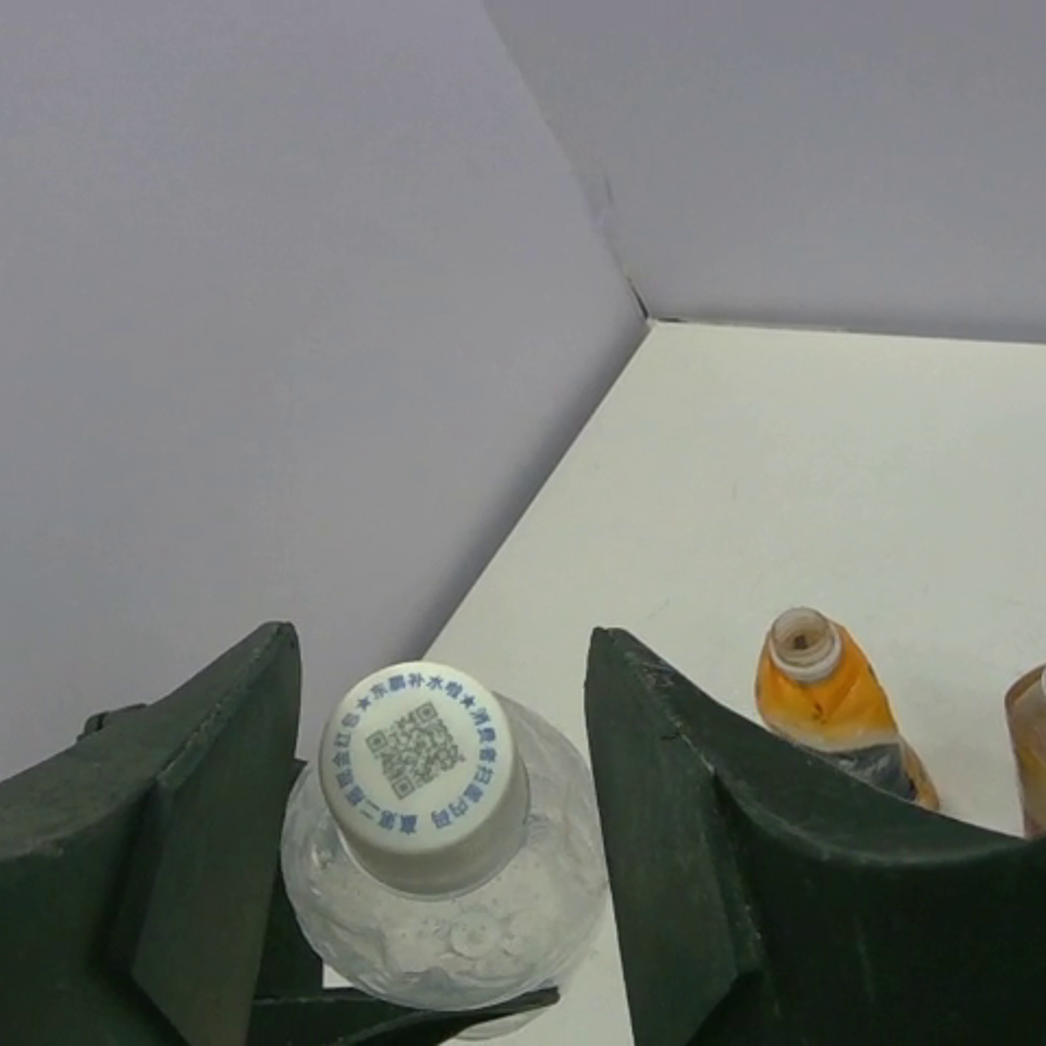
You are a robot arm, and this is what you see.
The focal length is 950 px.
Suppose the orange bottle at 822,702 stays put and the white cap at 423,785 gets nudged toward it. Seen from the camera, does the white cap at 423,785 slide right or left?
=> right
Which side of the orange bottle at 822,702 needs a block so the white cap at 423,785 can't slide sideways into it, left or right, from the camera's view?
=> left
